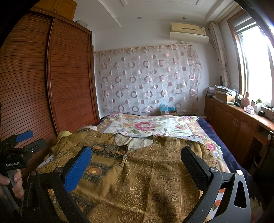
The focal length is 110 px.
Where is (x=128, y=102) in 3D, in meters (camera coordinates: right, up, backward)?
(-0.181, 0.313, -2.225)

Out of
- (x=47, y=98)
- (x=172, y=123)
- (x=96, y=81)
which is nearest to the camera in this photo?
(x=47, y=98)

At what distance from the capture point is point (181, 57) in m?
1.727

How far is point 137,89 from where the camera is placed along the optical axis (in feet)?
6.899

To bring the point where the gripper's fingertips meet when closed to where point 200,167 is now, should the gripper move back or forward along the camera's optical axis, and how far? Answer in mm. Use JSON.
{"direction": "back", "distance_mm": 60}

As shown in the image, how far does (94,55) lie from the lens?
6.530 ft

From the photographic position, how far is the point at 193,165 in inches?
3.09

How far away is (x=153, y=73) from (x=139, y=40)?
0.768 m

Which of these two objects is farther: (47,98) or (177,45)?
(177,45)

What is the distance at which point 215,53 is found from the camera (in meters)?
1.510

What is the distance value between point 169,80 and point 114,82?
3.720ft

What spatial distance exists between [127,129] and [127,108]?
1.137m

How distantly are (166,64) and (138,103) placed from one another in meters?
0.984

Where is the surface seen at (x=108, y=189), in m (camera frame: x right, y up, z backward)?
(-0.075, -0.187, -0.227)

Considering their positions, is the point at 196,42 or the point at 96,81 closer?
the point at 196,42

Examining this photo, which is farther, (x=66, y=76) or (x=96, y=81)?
(x=96, y=81)

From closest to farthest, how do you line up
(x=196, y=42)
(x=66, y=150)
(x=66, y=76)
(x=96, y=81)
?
1. (x=66, y=150)
2. (x=66, y=76)
3. (x=196, y=42)
4. (x=96, y=81)

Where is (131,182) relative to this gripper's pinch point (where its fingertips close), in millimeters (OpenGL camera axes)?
(-16, -141, -126)

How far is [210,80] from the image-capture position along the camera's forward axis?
1.746 m

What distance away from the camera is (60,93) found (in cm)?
80.0

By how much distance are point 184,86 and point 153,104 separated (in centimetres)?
73.7

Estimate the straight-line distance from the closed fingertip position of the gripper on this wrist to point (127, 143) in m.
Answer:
0.334

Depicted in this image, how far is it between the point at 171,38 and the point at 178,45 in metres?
0.196

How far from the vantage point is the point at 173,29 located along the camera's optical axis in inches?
55.78

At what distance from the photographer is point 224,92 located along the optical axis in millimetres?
1209

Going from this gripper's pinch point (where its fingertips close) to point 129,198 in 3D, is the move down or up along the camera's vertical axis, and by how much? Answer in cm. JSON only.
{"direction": "down", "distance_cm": 15.8}

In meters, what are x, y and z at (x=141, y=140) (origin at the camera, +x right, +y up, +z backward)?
(0.022, -0.102, -0.478)
